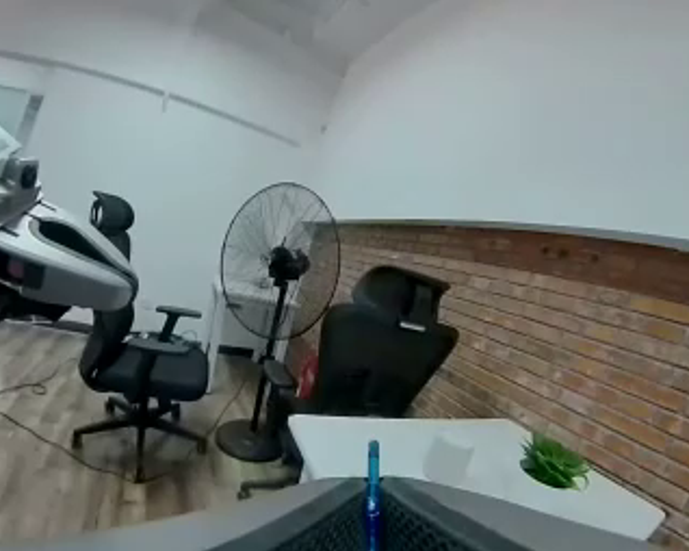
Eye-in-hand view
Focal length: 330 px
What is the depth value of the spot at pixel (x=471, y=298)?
1.328 metres or so.

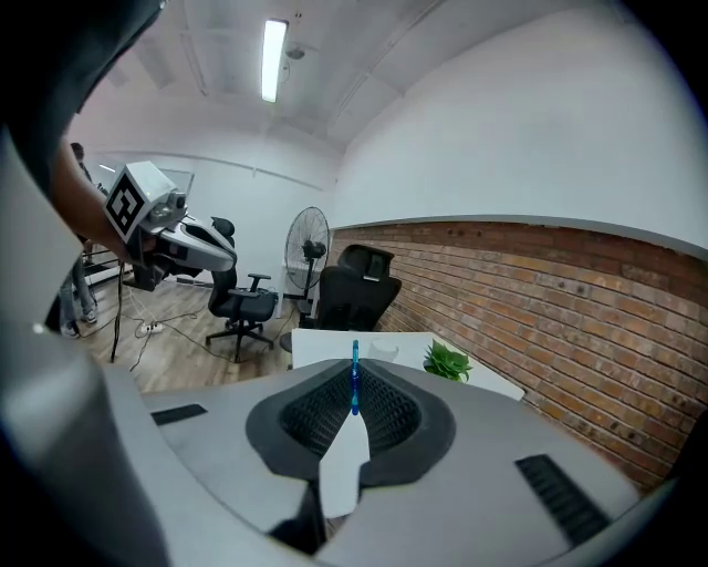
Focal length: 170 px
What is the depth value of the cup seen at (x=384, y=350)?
0.482 metres or so.

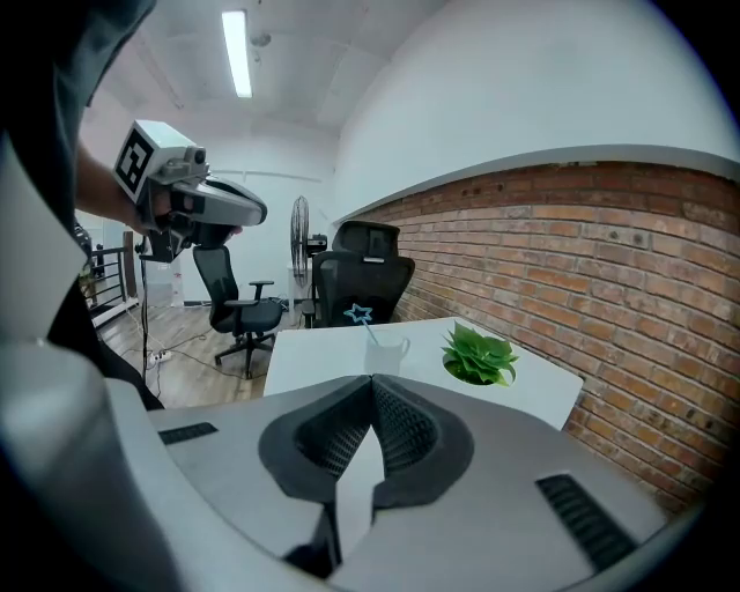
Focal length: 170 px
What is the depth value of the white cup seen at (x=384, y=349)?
0.363 metres or so.

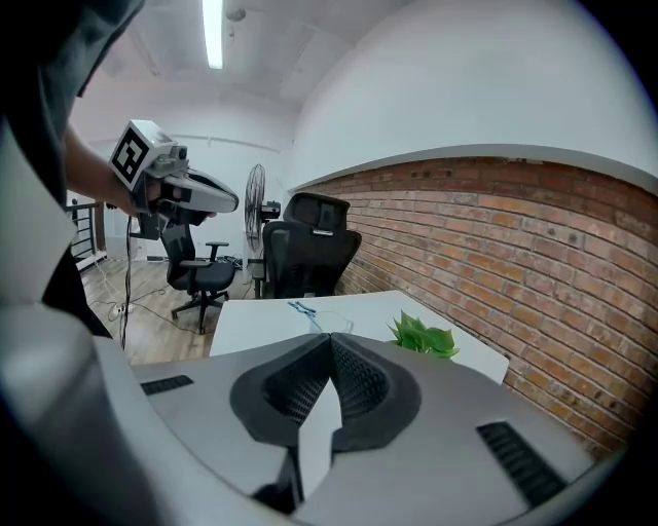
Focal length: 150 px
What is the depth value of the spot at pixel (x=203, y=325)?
1.087 metres or so.

